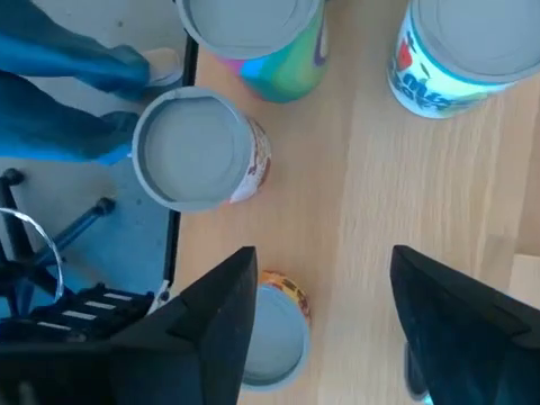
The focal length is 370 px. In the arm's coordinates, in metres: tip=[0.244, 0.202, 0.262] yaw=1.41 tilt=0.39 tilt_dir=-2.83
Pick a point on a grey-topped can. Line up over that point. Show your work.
Grey-topped can: pixel (194, 152)
Spot straight below the gripper: (342, 228)
Offset right in the picture ≈ -0.075 m
Offset up in the picture ≈ 0.044 m
Picture right, in the arm's axes = (cos(yaw), sin(yaw)) = (cos(1.41), sin(1.41)) = (0.160, 0.987)
Picture up, in the arm's axes = (-sin(yaw), cos(yaw)) = (-0.987, 0.160)
Move = offset right × picture right + offset up × picture up = -0.075 × (0.160, 0.987) + 0.044 × (-0.987, 0.160) = (-0.055, -0.067) m
Goal = tip + move = (0.244, 0.202) + (-0.055, -0.067) = (0.189, 0.135) m
Length of the move = √((-0.055)² + (-0.067)²) = 0.087 m
Lined up before moving (within 0.02 m)? 0.087 ≥ 0.02, so no
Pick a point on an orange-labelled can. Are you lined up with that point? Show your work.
Orange-labelled can: pixel (279, 327)
Spot straight below the gripper: (342, 228)
Offset right in the picture ≈ -0.035 m
Offset up in the picture ≈ -0.056 m
Picture right, in the arm's axes = (cos(yaw), sin(yaw)) = (cos(1.41), sin(1.41)) = (0.160, 0.987)
Picture up, in the arm's axes = (-sin(yaw), cos(yaw)) = (-0.987, 0.160)
Move = offset right × picture right + offset up × picture up = -0.035 × (0.160, 0.987) + (-0.056) × (-0.987, 0.160) = (0.050, -0.044) m
Goal = tip + move = (0.244, 0.202) + (0.050, -0.044) = (0.294, 0.158) m
Length of the move = √(0.050² + (-0.044)²) = 0.067 m
Lined up (within 0.02 m)? 0.067 ≥ 0.02, so no
